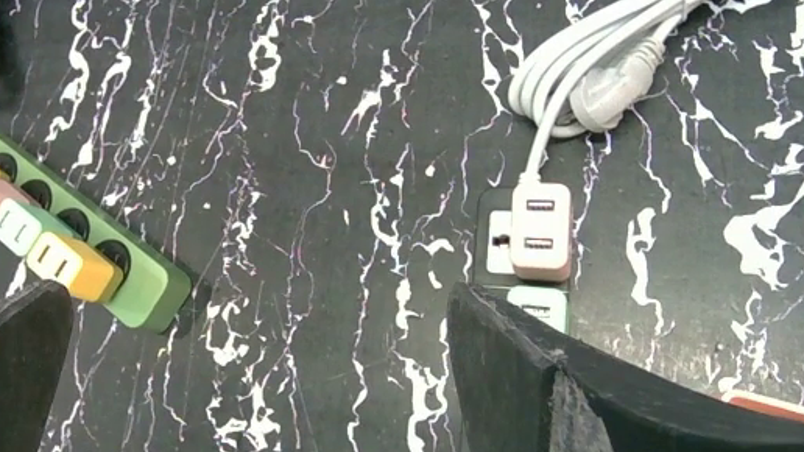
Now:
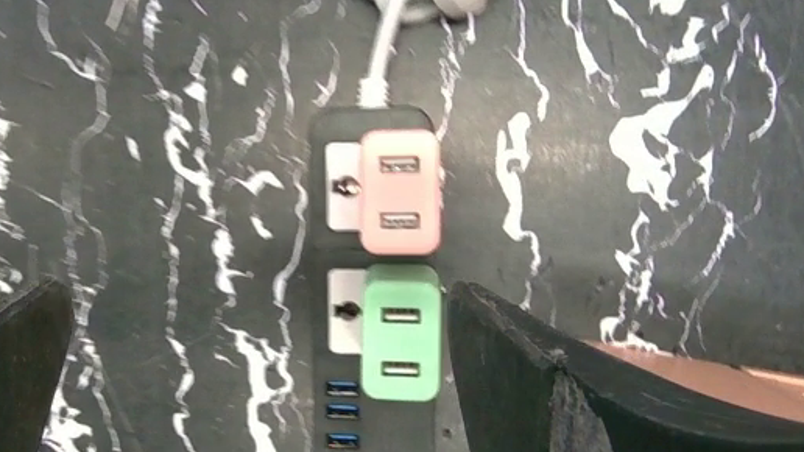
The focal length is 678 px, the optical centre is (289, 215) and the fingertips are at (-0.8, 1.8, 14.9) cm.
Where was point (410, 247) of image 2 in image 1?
[546, 265]
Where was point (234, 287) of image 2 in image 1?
[408, 324]
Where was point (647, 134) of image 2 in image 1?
[756, 229]
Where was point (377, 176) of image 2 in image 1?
[524, 213]
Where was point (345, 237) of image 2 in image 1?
[498, 277]
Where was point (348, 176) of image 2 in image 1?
[504, 234]
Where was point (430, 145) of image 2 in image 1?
[566, 195]
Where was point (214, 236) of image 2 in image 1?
[398, 284]
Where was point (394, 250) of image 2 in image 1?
[533, 266]
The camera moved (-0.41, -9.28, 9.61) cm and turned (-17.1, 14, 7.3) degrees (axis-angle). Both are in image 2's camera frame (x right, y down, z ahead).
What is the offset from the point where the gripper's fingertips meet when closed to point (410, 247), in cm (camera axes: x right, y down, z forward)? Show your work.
In image 1: (546, 265)
Lens distortion: small
Without the rotation = (546, 265) rotated by (17.1, -14, -7.3) degrees = (364, 40)
Parallax in y = 40 - 247 = -207 px
Pixels from centre = 40 - 215 = -175 px
Depth = (focal length × move down - pixels from centre × move ahead) / parallax = (678 × (-9.28) - (-175) × 9.61) / (-207) = (-6291.84 - (-1681.75)) / (-207) = -4610.09 / (-207) = 22.3 cm
Right of the camera = (x - centre x) × depth / focal length = (410 - 289) × 22.3 / 678 = 4.0 cm
Down from the camera = (y - centre y) × depth / focal length = (247 - 215) × 22.3 / 678 = 1.1 cm
Offset = (right, down, depth) - fingertips = (4.0, 1.1, 22.3) - (-0.8, 1.8, 14.9) = (4.8, -0.7, 7.4) cm
If I closed now, would that point be between the fingertips? no
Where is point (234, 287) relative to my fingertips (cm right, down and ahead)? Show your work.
In image 1: (408, 324)
Lens distortion: small
Without the rotation = (408, 324) rotated by (17.1, -14, -7.3) degrees = (240, 114)
Parallax in y = 114 - 287 = -173 px
Pixels from centre = 114 - 215 = -101 px
Depth = (focal length × move down - pixels from centre × move ahead) / parallax = (678 × (-9.28) - (-101) × 9.61) / (-173) = (-6291.84 - (-970.61)) / (-173) = -5321.23 / (-173) = 30.8 cm
Right of the camera = (x - centre x) × depth / focal length = (234 - 289) × 30.8 / 678 = -2.5 cm
Down from the camera = (y - centre y) × depth / focal length = (287 - 215) × 30.8 / 678 = 3.3 cm
Offset = (right, down, depth) - fingertips = (-2.5, 3.3, 30.8) - (-0.8, 1.8, 14.9) = (-1.7, 1.5, 15.9) cm
If I closed now, would that point be between the fingertips? no
